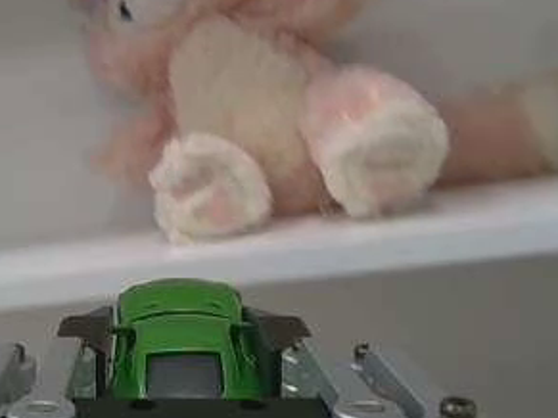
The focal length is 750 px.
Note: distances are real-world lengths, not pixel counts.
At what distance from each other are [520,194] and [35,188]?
0.40 m

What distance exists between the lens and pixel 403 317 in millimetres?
637

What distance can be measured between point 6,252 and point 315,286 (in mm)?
253

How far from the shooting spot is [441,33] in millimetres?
607

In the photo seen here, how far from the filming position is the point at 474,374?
2.094ft

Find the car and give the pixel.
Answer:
(188, 342)

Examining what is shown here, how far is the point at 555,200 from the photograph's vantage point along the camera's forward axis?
432mm

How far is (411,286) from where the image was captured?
63.3 centimetres

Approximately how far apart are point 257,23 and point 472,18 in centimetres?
18.1

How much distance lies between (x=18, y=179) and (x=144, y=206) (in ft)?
0.40

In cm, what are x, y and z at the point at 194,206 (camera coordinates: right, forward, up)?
(-5.1, 44.2, 0.2)

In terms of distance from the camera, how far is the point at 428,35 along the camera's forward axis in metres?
0.61

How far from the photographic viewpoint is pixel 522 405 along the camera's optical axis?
2.094ft

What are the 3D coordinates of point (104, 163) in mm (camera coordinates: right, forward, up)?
(-131, 549, 34)

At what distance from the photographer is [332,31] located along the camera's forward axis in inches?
20.47

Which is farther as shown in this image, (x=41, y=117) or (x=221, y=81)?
(x=41, y=117)

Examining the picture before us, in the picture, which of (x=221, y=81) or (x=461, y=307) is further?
(x=461, y=307)

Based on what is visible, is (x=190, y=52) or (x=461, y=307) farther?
(x=461, y=307)
